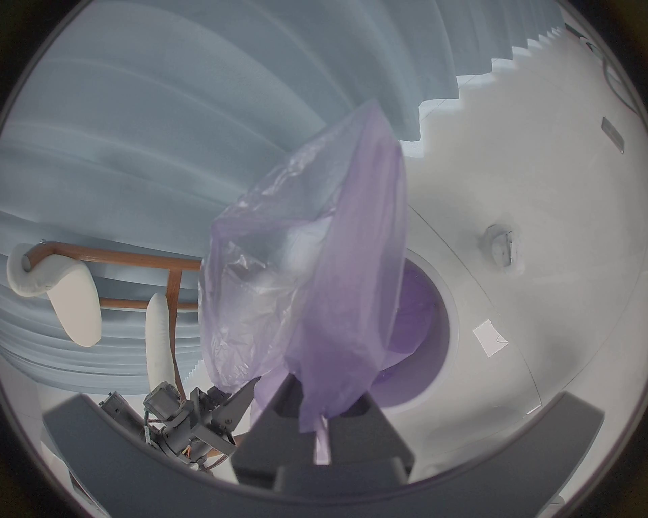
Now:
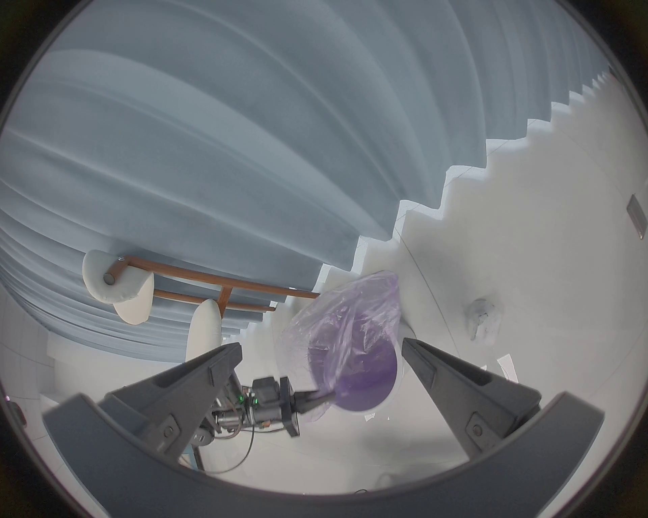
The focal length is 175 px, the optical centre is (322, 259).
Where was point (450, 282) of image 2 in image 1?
[452, 214]
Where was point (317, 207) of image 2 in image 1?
[278, 147]
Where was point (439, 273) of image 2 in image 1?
[438, 207]
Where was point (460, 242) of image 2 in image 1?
[451, 170]
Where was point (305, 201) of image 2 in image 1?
[262, 138]
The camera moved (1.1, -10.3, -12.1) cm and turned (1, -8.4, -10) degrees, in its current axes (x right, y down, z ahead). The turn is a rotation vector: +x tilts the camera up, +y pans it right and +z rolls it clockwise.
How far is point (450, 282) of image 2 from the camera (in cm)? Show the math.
Same point in image 1: (452, 214)
Lens distortion: too large to triangulate
Depth by eye ≈ 41.7 cm
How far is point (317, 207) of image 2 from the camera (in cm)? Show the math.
Same point in image 1: (278, 147)
Lens distortion: too large to triangulate
Depth by eye ≈ 46.3 cm
